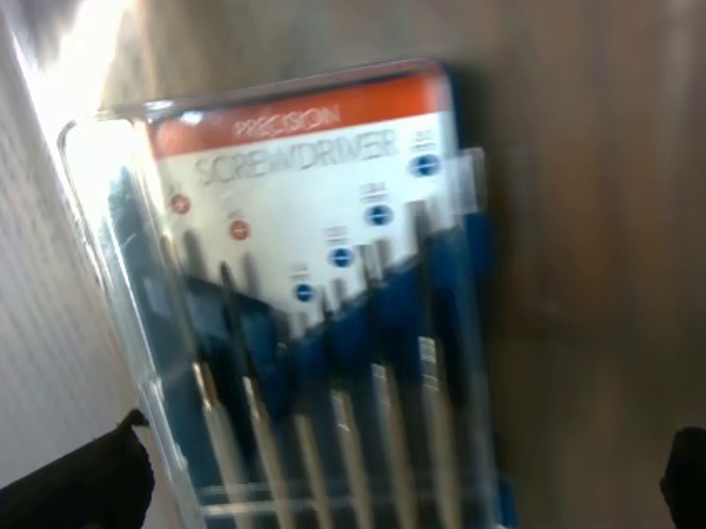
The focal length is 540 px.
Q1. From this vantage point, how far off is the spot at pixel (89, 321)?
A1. 0.137 metres

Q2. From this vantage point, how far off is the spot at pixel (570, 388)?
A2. 0.121 metres

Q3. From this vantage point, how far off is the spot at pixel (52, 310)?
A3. 0.138 metres

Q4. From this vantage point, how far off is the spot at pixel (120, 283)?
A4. 0.122 metres

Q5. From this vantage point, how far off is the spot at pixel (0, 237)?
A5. 0.134 metres

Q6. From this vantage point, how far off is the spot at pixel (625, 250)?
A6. 0.110 metres

